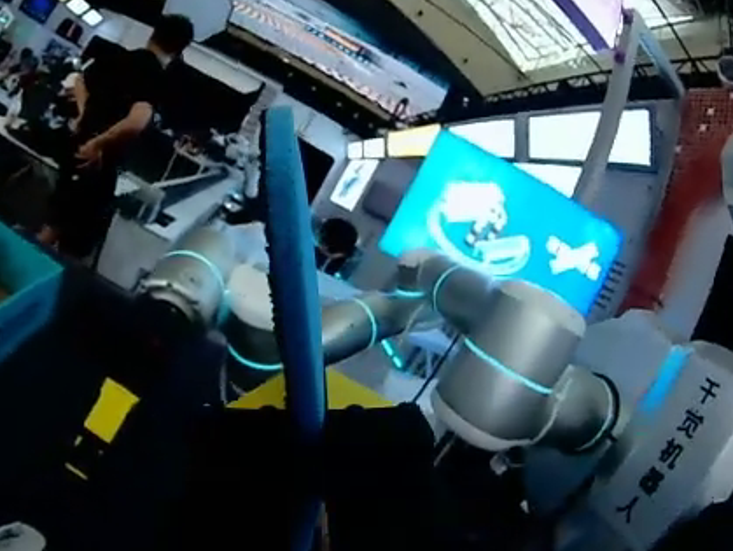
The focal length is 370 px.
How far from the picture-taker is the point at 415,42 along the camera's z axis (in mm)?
5758

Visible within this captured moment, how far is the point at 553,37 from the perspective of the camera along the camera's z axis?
4.093 m

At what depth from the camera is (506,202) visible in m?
1.566

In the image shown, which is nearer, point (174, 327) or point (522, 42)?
point (174, 327)

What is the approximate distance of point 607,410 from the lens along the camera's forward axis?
1.402 ft

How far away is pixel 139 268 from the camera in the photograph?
228.0cm

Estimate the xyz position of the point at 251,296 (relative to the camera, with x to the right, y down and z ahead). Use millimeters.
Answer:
(-142, 28, 444)

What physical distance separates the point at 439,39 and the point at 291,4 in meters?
2.798

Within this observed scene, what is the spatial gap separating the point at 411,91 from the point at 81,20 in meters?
6.791

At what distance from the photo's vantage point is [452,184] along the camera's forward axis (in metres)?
1.616

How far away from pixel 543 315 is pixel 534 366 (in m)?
0.051

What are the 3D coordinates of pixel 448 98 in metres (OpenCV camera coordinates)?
(1.674, -3.332, 6.451)

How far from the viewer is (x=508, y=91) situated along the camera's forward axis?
562.5 cm

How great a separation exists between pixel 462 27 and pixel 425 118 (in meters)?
1.987

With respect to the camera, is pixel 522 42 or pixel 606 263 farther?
pixel 522 42

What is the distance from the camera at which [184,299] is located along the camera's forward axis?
14.07 inches

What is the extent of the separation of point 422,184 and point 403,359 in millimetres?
1885

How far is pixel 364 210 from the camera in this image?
652.9cm

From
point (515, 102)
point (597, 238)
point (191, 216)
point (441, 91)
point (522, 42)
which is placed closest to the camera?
point (597, 238)

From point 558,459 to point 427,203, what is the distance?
4.311ft

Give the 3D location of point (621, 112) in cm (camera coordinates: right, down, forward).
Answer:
(154.9, -86.9, 164.4)

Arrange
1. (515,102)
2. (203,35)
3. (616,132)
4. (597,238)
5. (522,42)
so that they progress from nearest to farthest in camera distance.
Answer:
(597,238) < (616,132) < (203,35) < (522,42) < (515,102)

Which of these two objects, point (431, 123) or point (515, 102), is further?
point (431, 123)
